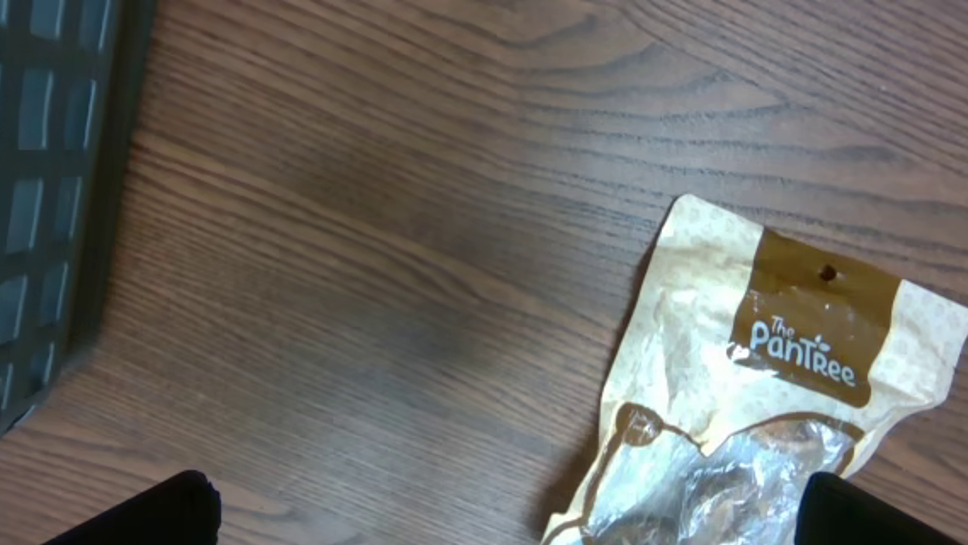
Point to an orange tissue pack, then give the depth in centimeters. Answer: no orange tissue pack in view
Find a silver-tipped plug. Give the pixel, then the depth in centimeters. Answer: no silver-tipped plug in this image
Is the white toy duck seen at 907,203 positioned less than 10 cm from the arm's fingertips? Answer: not in frame
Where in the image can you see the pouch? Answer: 769,445
